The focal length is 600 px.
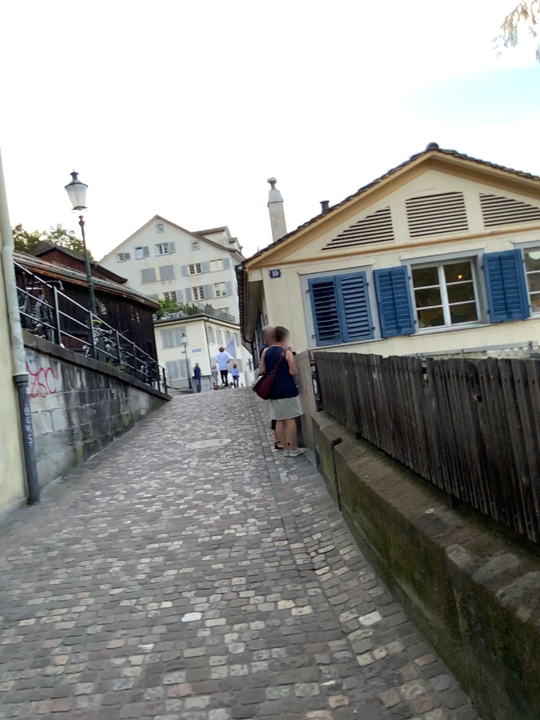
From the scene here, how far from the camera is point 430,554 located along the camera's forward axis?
8.03 feet

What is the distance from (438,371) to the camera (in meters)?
2.44

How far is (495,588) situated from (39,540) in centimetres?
397

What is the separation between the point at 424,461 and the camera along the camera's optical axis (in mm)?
2863

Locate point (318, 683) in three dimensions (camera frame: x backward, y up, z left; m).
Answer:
(-2.49, -1.38, -0.20)

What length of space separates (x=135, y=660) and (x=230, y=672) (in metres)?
0.49

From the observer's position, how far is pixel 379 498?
3.10 metres

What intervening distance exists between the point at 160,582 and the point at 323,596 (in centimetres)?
108

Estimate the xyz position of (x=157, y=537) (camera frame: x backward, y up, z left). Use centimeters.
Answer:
(-460, -143, 86)

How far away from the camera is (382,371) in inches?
130

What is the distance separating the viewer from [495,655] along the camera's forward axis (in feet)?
6.15

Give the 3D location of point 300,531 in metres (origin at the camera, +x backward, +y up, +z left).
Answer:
(-4.38, -1.32, -0.24)

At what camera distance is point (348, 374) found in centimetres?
418

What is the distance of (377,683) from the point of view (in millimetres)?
2430

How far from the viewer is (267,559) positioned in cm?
391

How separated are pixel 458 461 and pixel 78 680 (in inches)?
76.5
